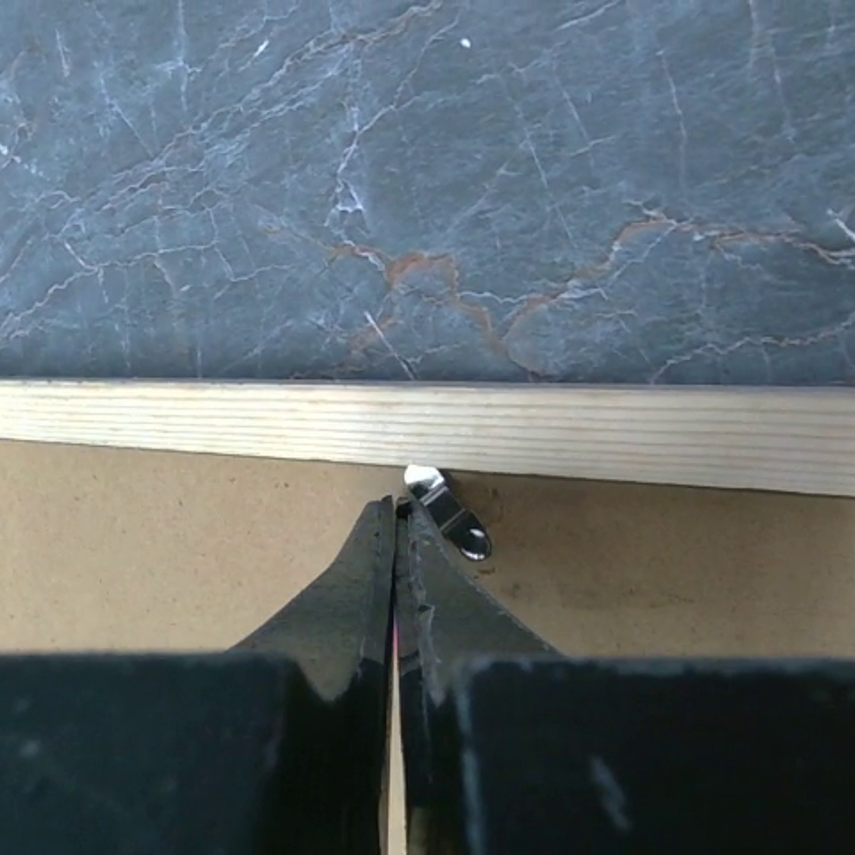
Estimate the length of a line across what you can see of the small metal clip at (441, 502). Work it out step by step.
Real size ~ 2.3 cm
Endpoints: (410, 464), (485, 557)
Apparent size = sqrt((485 - 410)**2 + (557 - 464)**2) = 119 px
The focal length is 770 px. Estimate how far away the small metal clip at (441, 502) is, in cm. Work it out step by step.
Depth = focal length * real size / apparent size = 770 * 2.3 / 119 = 14.9 cm
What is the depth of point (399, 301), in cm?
16.3
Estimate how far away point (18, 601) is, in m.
0.215
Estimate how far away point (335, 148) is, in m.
0.167
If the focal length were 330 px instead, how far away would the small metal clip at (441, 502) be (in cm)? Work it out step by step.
Depth = focal length * real size / apparent size = 330 * 2.3 / 119 = 6.4 cm
